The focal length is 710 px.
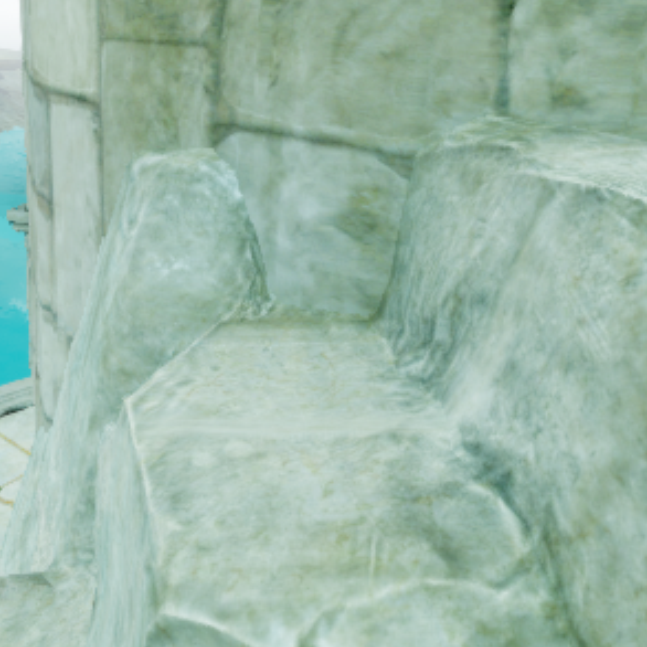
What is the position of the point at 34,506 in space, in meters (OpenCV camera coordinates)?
(-0.93, 0.57, 2.55)

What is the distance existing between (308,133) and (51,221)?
4.07 feet

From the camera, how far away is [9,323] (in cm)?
2479

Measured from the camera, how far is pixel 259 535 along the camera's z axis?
37.0 inches

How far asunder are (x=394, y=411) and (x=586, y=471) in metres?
0.35

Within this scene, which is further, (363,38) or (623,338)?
(363,38)

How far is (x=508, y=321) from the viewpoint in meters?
1.02

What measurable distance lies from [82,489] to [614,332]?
1.29m

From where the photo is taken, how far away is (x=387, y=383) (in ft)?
4.01

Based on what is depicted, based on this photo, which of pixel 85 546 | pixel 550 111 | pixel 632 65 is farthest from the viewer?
pixel 85 546

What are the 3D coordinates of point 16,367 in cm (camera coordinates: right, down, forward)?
(-881, 105, 2190)

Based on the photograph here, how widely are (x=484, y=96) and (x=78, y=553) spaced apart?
1.33 meters

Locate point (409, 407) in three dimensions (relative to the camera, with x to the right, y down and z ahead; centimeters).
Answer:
(14, 12, 116)

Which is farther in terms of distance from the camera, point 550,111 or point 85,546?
point 85,546

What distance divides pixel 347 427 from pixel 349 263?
15.5 inches

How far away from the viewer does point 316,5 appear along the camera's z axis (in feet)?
4.07

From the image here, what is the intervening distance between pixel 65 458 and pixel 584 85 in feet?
5.10

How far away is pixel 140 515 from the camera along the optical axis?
1.06 m

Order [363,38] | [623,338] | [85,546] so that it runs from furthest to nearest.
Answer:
[85,546] > [363,38] > [623,338]

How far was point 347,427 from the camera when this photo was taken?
1122 millimetres

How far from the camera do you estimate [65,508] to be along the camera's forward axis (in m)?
1.82

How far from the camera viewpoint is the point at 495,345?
3.43ft
